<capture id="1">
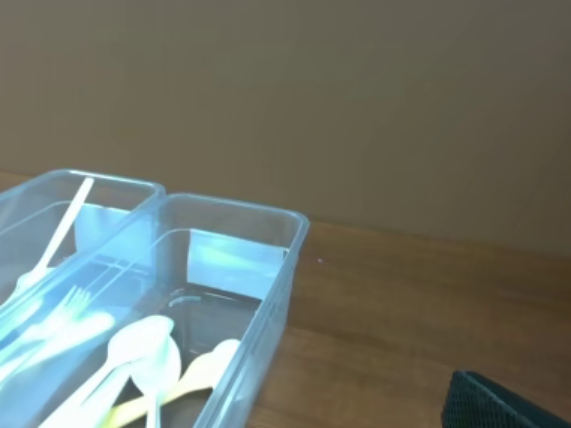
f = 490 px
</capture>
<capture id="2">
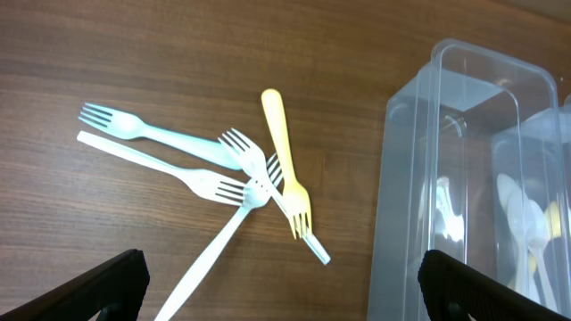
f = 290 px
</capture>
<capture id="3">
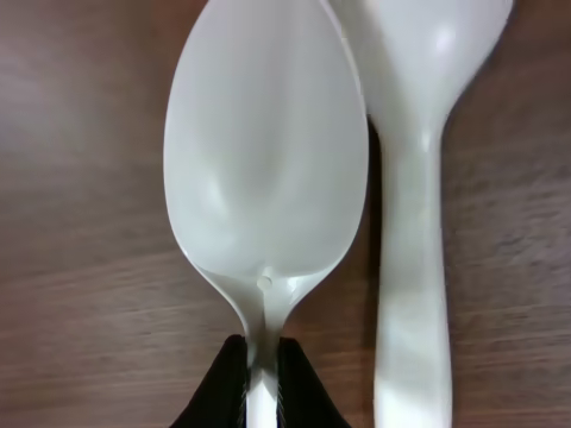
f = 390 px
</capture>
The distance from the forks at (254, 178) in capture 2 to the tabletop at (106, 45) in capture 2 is eight inches.
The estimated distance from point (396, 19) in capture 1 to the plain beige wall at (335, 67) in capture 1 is three inches.
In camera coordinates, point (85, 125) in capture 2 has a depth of eleven inches.
